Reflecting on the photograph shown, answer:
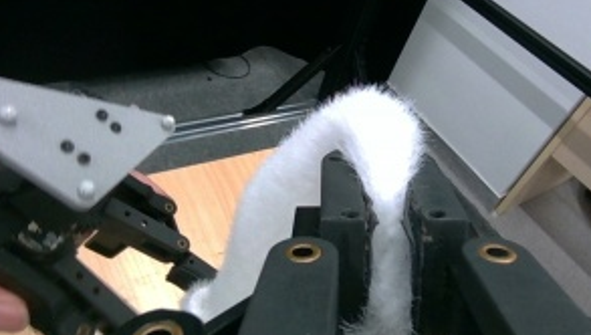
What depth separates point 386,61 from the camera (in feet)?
4.92

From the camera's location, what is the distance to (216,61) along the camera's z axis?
1.89 meters

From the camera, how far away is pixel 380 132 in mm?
113

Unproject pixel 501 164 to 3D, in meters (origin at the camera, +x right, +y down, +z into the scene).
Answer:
(0.744, -0.010, 1.518)

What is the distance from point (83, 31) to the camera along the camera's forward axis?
141.9cm

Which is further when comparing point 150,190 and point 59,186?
point 150,190

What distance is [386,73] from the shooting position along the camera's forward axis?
1510 mm

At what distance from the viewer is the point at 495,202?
1.57 m

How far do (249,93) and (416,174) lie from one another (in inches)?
68.35

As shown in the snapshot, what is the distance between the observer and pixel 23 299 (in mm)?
197

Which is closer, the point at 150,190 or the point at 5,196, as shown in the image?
the point at 5,196

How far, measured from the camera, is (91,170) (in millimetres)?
184

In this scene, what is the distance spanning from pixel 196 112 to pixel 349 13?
661 millimetres

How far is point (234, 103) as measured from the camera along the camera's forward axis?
173.5cm

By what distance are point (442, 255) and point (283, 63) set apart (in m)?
1.99

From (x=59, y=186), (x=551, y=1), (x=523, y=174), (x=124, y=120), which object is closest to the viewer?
(x=59, y=186)

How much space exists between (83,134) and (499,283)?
0.17 metres

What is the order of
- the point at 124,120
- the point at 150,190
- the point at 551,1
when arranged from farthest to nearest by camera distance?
the point at 551,1
the point at 150,190
the point at 124,120

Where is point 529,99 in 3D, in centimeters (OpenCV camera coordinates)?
(76.9, -22.2, 136.3)

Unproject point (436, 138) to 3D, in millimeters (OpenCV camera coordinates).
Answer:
(578, -119, 1740)

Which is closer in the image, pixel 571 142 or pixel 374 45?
pixel 571 142

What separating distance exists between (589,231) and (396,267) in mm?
1945

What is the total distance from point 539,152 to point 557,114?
0.493ft
